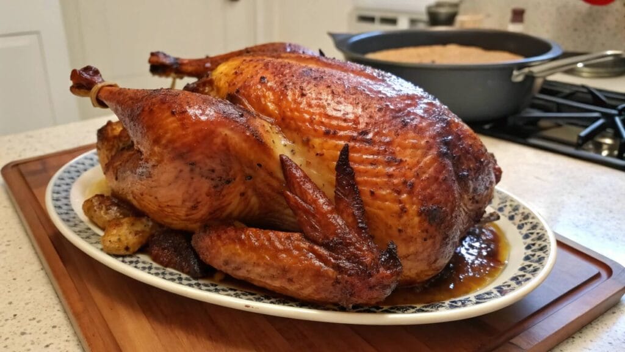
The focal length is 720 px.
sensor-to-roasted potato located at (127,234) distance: 62.1 cm.
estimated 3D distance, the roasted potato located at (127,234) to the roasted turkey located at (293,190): 15.5 cm.
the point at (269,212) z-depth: 63.5 cm.
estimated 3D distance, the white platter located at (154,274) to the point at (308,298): 13.2 cm.
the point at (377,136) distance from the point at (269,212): 12.2 cm.
